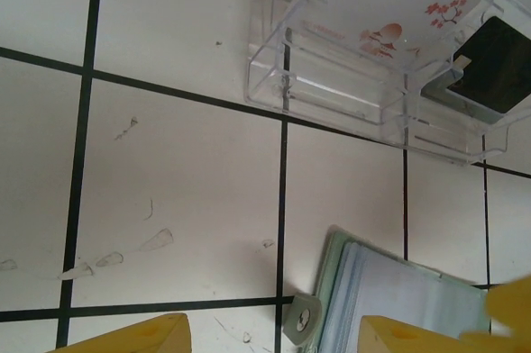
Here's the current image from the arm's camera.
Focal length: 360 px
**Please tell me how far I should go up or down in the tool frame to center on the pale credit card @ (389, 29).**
up by 71mm

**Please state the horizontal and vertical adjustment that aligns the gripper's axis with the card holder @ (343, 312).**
right by 40mm and down by 71mm

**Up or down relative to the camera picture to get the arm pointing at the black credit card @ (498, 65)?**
up

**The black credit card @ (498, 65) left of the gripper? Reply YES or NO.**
NO

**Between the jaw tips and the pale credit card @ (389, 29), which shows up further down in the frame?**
the jaw tips

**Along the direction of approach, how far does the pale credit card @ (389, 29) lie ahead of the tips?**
136mm

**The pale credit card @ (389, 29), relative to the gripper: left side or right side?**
right

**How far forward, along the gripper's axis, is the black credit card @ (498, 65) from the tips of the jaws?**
157mm

